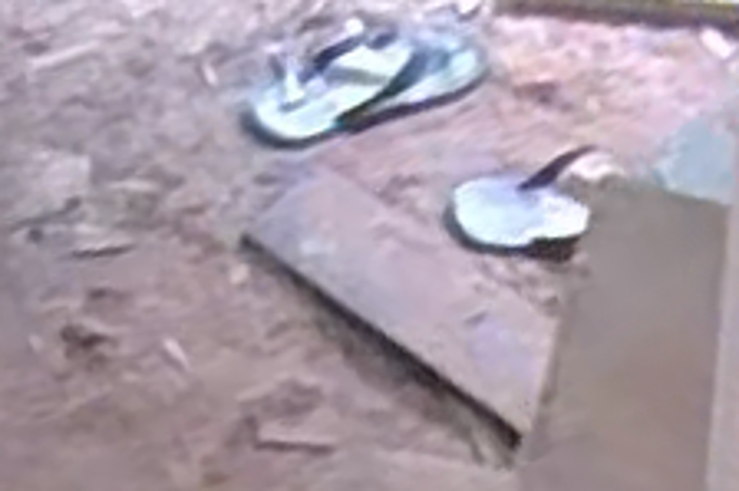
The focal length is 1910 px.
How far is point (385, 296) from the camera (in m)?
1.879
